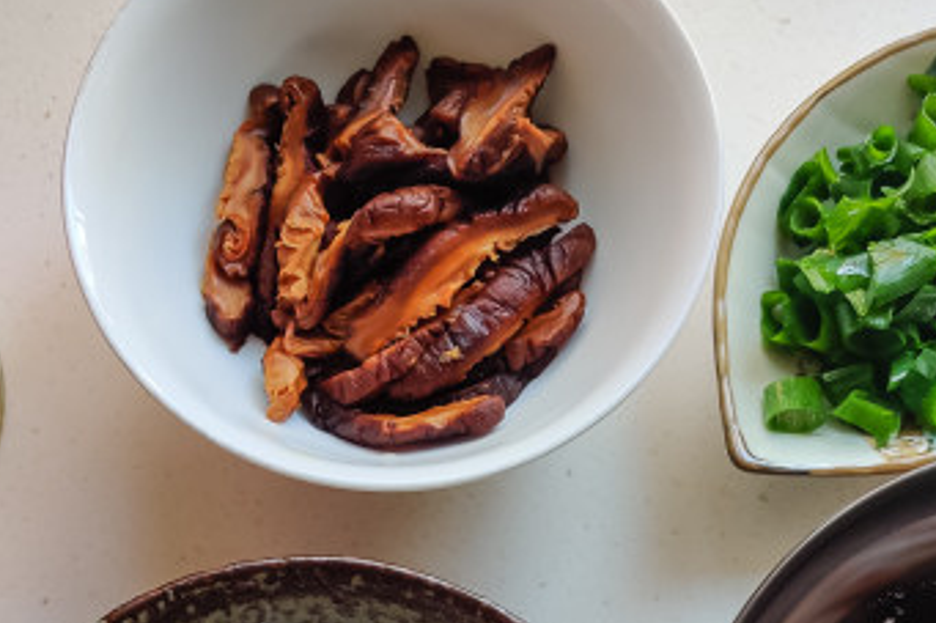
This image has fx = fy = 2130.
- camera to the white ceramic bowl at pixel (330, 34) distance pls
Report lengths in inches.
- Around 16.1 inches.
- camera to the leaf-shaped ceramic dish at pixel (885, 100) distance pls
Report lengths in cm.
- Somewhere near 39.9 centimetres.
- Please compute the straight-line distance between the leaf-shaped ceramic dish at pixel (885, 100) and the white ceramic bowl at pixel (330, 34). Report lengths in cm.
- 10.6 centimetres
